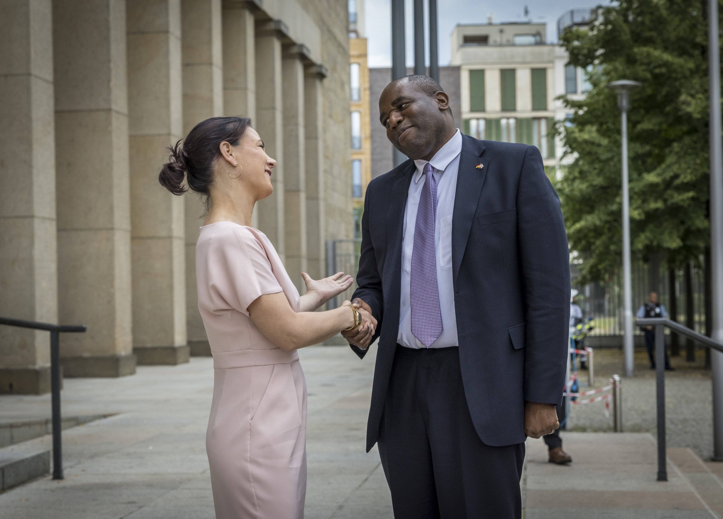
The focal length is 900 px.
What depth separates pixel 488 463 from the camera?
3010mm

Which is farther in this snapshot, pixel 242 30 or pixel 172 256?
pixel 242 30

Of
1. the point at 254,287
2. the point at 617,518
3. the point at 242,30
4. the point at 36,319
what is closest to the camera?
the point at 254,287

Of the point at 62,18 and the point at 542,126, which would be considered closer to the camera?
the point at 62,18

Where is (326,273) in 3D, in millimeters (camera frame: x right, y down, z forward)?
(-1139, 469, 29047)

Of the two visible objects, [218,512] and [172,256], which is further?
[172,256]

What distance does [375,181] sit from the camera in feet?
11.7

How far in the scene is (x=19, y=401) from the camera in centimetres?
748

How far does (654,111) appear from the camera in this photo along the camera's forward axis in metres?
21.9

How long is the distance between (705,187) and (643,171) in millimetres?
1661

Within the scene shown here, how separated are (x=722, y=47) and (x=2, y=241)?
16.5 m

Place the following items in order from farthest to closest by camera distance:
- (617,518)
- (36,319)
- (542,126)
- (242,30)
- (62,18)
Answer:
(542,126) > (242,30) > (62,18) > (36,319) > (617,518)

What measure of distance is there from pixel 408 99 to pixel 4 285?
10.8 meters

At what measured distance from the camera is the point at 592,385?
17.5m

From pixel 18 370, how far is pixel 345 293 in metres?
20.6

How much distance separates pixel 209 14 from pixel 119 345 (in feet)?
27.1

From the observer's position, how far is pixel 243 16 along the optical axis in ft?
74.0

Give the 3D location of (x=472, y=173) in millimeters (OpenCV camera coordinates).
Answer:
(392, -306, 3178)

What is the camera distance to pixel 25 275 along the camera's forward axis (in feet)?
41.4

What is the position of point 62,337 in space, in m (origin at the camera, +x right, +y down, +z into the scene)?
(-5.17, 1.34, 15.46)

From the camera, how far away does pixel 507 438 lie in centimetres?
299

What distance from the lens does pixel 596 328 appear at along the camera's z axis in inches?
1163

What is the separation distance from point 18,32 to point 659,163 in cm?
1569
